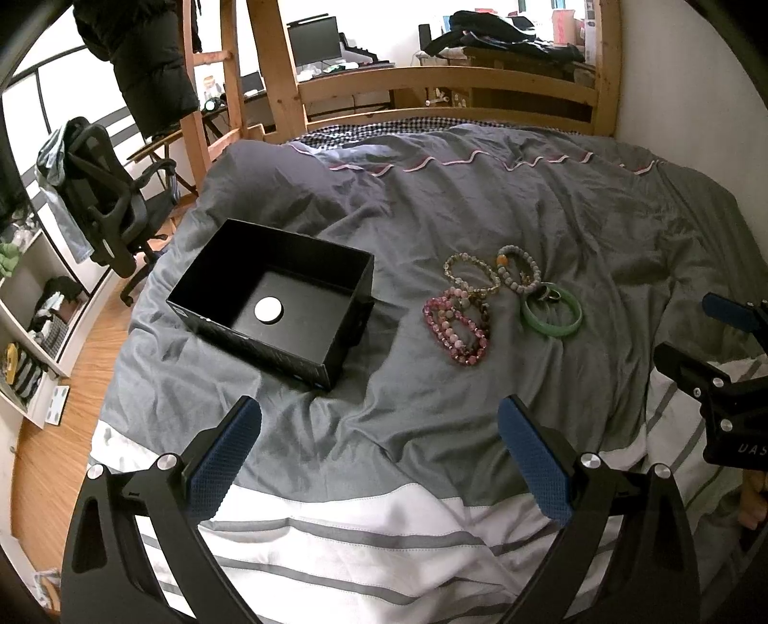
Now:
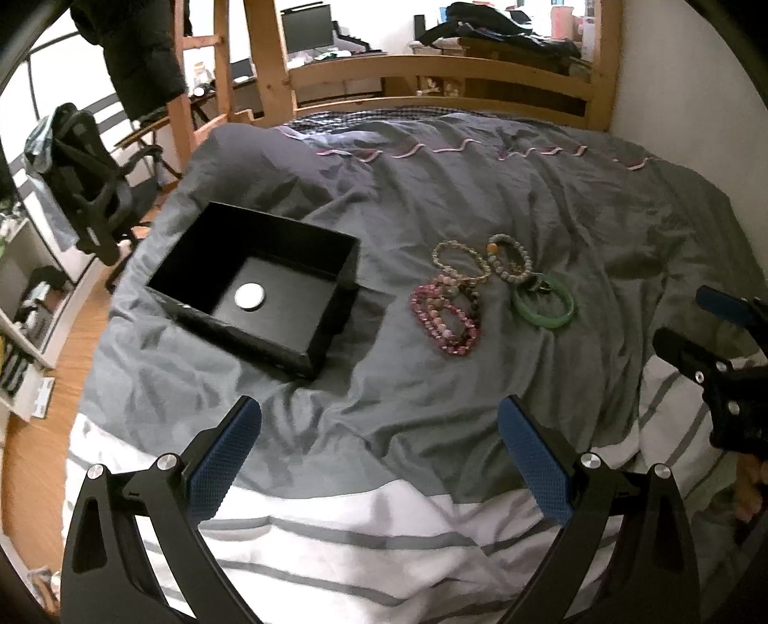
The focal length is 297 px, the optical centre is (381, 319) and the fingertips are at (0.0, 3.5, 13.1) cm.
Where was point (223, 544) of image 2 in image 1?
[241, 545]
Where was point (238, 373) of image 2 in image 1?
[258, 383]
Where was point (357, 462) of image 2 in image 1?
[373, 467]
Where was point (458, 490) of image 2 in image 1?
[469, 493]
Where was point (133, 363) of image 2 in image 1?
[155, 374]
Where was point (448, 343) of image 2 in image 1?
[460, 353]
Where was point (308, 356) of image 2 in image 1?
[325, 367]
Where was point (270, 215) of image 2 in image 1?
[286, 231]
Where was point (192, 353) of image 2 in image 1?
[212, 364]
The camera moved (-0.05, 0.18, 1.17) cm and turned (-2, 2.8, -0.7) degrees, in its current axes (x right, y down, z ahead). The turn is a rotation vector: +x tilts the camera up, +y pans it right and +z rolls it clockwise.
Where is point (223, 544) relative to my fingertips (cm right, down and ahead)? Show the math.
In image 1: (241, 545)
Lens distortion: too large to triangulate
Depth ≈ 13.6 cm
Right of the camera ≈ -10.7 cm
Down from the camera ≈ 15.3 cm
Offset = (right, down, depth) - fingertips = (-10.7, 15.3, 13.6) - (0.0, 3.5, 13.1) = (-10.7, 11.8, 0.5) cm
Would closing now pinch that exact spot? no
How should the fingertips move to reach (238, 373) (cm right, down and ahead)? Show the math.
In image 1: (258, 383)
Lens distortion: small
Without the rotation = (258, 383) rotated by (2, -2.8, 0.7) degrees = (241, 372)
Disparity in x = 241 - 238 = 3 px, too small to triangulate
Depth ≈ 22.5 cm
Right of the camera ≈ -12.0 cm
Down from the camera ≈ 4.5 cm
Offset = (right, down, depth) - fingertips = (-12.0, 4.5, 22.5) - (0.0, 3.5, 13.1) = (-12.0, 1.0, 9.4) cm
Would closing now pinch that exact spot? no
